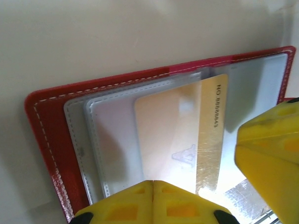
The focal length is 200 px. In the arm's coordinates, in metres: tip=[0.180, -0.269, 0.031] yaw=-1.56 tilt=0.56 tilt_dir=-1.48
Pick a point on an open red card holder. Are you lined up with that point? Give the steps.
Open red card holder: at (46, 134)
Going straight down, the gripper lands at: (146, 181)
Offset right in the picture ≈ -0.038 m
Offset up in the picture ≈ 0.036 m
Picture right, in the arm's axes = (cos(yaw), sin(yaw)) = (cos(-1.56), sin(-1.56)) = (0.011, -1.000)
Picture up, in the arm's axes = (-sin(yaw), cos(yaw)) = (1.000, 0.011)
Move = offset right · picture right + offset up · picture up = -0.038 · (0.011, -1.000) + 0.036 · (1.000, 0.011) = (0.036, 0.038) m
Goal = tip + move = (0.180, -0.269) + (0.036, 0.038) = (0.216, -0.231) m
Distance to move = √(0.036² + 0.038²) = 0.052 m
Lined up (within 0.02 m)? 0.052 ≥ 0.02, so no
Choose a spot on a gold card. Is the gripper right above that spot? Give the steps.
Gold card: at (175, 138)
Going straight down, the gripper lands at: (146, 181)
Offset right in the picture ≈ 0.017 m
Offset up in the picture ≈ 0.021 m
Picture right, in the arm's axes = (cos(yaw), sin(yaw)) = (cos(-1.56), sin(-1.56)) = (0.011, -1.000)
Picture up, in the arm's axes = (-sin(yaw), cos(yaw)) = (1.000, 0.011)
Move = offset right · picture right + offset up · picture up = 0.017 · (0.011, -1.000) + 0.021 · (1.000, 0.011) = (0.021, -0.017) m
Goal = tip + move = (0.180, -0.269) + (0.021, -0.017) = (0.201, -0.286) m
Distance to move = √(0.021² + (-0.017)²) = 0.027 m
Lined up (within 0.02 m)? 0.027 ≥ 0.02, so no
